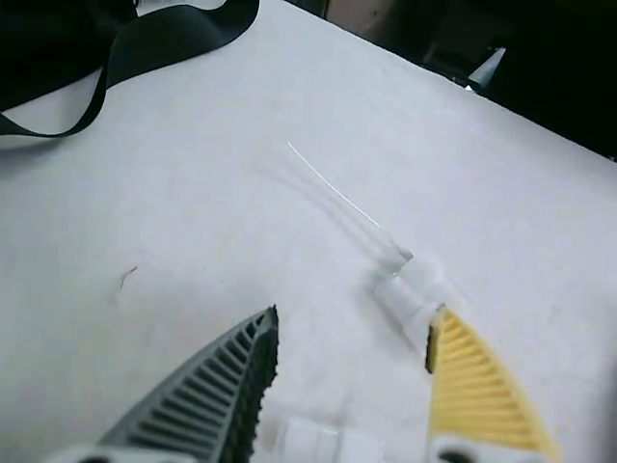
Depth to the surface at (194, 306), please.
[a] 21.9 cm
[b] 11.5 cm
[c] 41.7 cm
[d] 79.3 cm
a
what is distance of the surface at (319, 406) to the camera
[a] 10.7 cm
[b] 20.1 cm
b
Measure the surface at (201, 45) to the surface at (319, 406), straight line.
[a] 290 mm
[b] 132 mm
a
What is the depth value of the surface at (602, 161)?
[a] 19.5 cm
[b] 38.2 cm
b
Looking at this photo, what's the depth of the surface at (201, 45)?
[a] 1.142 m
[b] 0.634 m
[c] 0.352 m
c
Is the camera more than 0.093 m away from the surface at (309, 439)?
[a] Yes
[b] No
a
